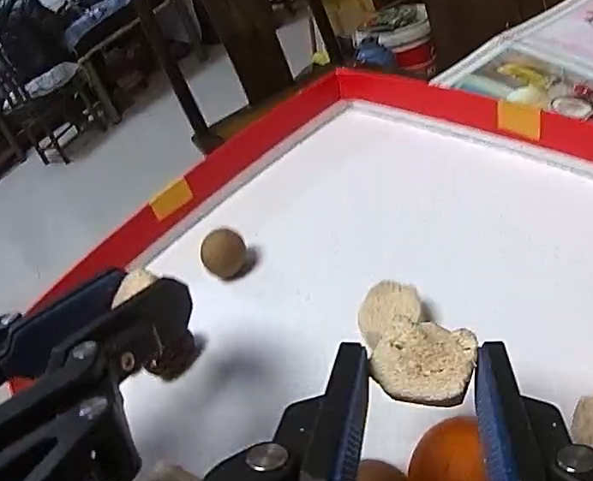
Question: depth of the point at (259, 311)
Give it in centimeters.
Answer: 23.0

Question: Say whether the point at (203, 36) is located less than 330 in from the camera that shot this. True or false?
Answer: True

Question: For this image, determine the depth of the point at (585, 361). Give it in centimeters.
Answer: 15.3

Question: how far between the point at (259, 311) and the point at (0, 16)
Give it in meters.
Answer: 3.507

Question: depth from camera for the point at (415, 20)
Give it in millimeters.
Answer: 1738

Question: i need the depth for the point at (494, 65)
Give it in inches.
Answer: 12.7

